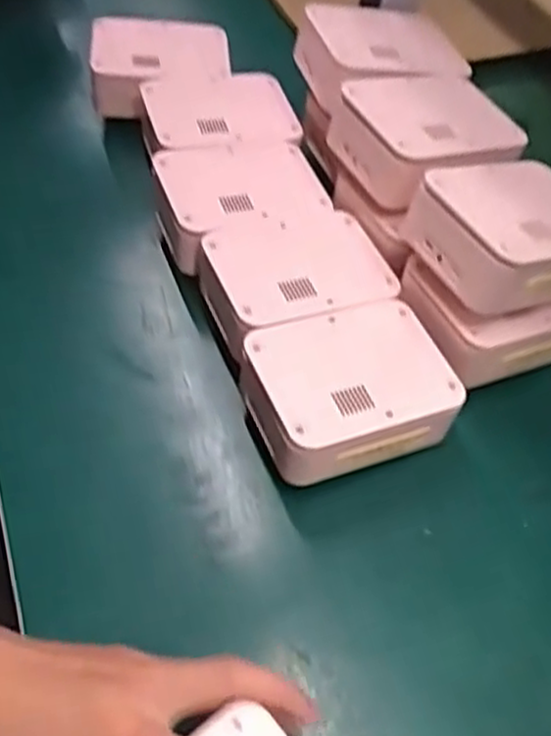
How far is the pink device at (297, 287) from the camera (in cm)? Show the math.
Edges: (206, 303), (368, 235)
Physical span ≈ 13.2 cm
Apparent span = √((368 − 206)² + (303 − 235)²) = 176 px
Focal length ≈ 760 px
Depth = focal length × physical span / apparent span = 760 × 13.2 / 176 = 57.0 cm
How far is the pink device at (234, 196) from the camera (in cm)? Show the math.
Edges: (161, 229), (305, 157)
Physical span ≈ 13.0 cm
Apparent span = √((305 − 161)² + (229 − 157)²) = 161 px
Depth = focal length × physical span / apparent span = 760 × 13.0 / 161 = 61.4 cm
